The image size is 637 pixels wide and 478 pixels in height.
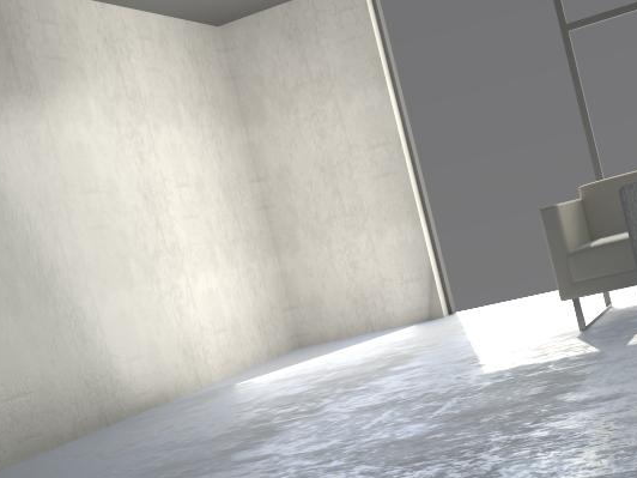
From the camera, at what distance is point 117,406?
5984 millimetres

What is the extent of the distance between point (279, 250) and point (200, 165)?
3.36 ft

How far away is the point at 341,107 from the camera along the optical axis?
25.5 feet

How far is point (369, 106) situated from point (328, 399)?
3.47 metres

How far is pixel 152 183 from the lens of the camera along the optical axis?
22.4ft

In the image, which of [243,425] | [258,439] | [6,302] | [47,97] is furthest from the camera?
[47,97]

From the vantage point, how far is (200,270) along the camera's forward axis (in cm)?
710

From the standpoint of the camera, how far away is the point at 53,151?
237 inches

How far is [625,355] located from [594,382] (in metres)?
0.46

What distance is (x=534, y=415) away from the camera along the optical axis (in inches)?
122

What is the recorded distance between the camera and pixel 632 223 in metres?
1.95

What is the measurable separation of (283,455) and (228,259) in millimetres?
4024

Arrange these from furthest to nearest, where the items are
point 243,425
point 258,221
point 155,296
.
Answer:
point 258,221 > point 155,296 > point 243,425

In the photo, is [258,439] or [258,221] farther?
[258,221]

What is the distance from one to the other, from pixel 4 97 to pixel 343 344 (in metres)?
2.88

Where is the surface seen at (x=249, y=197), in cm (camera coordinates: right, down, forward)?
(-51, -31, 794)

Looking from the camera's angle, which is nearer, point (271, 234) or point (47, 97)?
point (47, 97)

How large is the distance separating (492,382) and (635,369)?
64 cm

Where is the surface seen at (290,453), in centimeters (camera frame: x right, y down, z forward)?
(-9, 71, 351)

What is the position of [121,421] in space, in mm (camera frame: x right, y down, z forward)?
(-1100, 1020, 5979)

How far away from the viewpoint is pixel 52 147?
603 centimetres

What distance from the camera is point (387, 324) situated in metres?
7.76

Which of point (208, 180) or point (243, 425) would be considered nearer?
point (243, 425)
